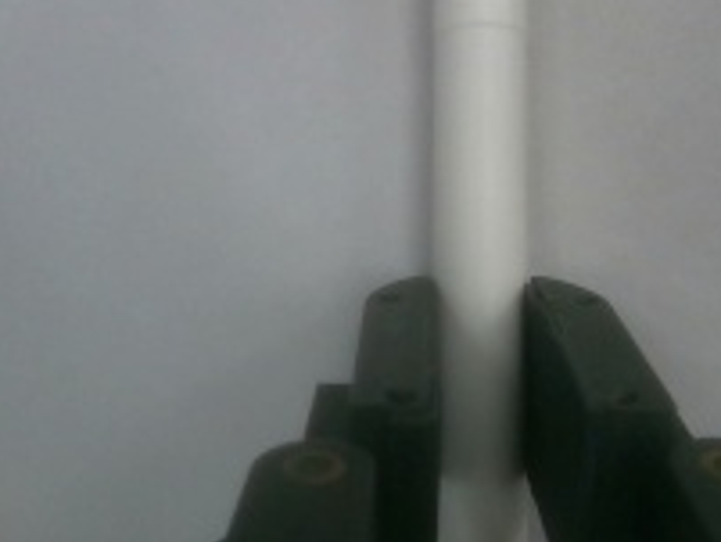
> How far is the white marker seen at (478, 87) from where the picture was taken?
10.7 centimetres
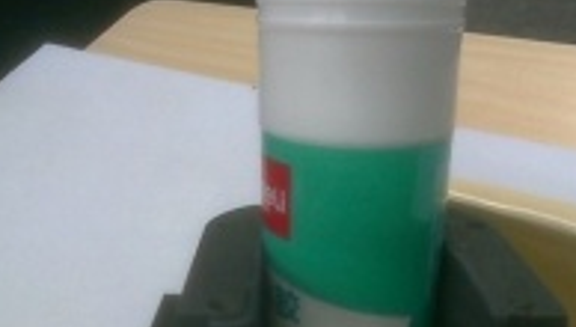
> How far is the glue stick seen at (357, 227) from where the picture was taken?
7.9 centimetres
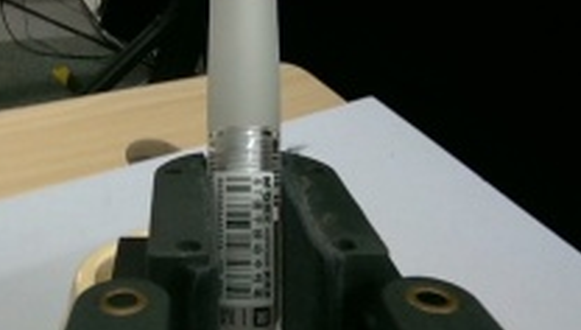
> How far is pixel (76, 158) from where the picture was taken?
40.0 centimetres
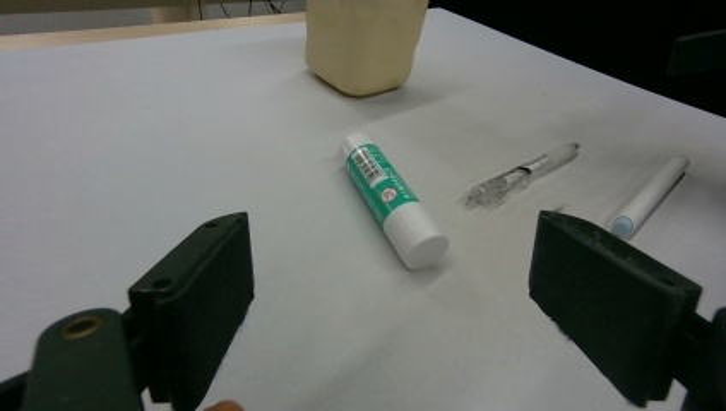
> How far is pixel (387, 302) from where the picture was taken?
18.1 centimetres
